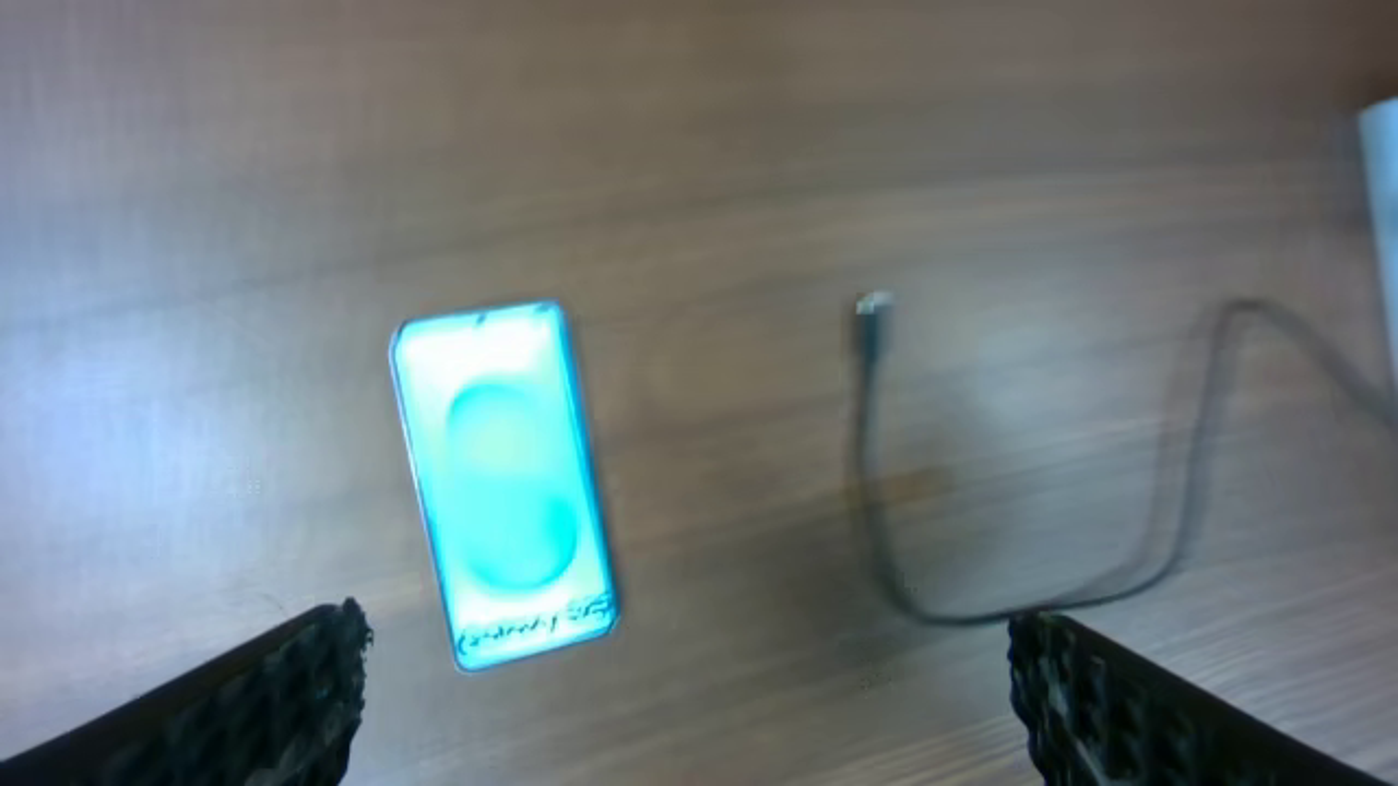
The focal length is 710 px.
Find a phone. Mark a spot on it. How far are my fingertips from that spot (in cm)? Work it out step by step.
Where the fingertips would meet: pixel (693, 645), depth ≈ 9.5 cm
Phone: pixel (488, 385), depth ≈ 30.1 cm
Ahead = object depth − fingertip depth = 30.1 − 9.5 = 20.6 cm
Right of the fingertips ≈ -8.9 cm
Down from the fingertips ≈ -3.8 cm
Distance = √(ahead² + right² + down²) = √(20.6² + (-8.9)² + (-3.8)²) = 22.8 cm
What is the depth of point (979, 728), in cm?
37.0
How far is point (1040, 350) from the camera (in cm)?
38.2
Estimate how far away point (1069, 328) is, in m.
0.39
